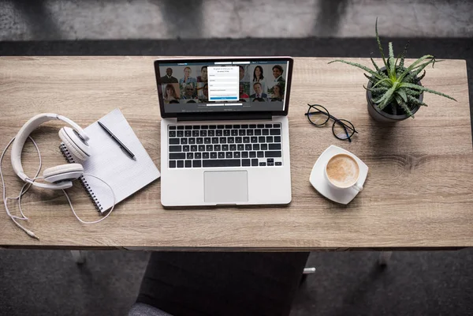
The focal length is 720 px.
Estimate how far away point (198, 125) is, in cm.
174.2
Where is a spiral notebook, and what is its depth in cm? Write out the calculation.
Pixel: (113, 162)
Opposite edges: (109, 113), (117, 202)
Size in the image = √((117 − 109)² + (202 − 113)²) = 89 px
Real size ≈ 21.5 cm
Depth = focal length × real size ÷ size in the image = 720 × 21.5 ÷ 89 = 173.9 cm
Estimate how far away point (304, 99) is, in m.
1.788
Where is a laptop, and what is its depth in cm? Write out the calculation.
Pixel: (224, 129)
Opposite edges: (224, 58), (224, 204)
Size in the image = 204 − 58 = 146 px
Real size ≈ 34.5 cm
Depth = focal length × real size ÷ size in the image = 720 × 34.5 ÷ 146 = 170.1 cm
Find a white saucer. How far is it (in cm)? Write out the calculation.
Pixel: (324, 183)
Opposite edges: (318, 156), (353, 198)
Size in the image = √((353 − 318)² + (198 − 156)²) = 55 px
Real size ≈ 12.9 cm
Depth = focal length × real size ÷ size in the image = 720 × 12.9 ÷ 55 = 168.9 cm
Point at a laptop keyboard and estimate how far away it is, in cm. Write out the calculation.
Pixel: (225, 145)
Opposite edges: (169, 147), (281, 144)
Size in the image = √((281 − 169)² + (147 − 144)²) = 112 px
Real size ≈ 26.9 cm
Depth = focal length × real size ÷ size in the image = 720 × 26.9 ÷ 112 = 172.9 cm
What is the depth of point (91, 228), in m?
1.695
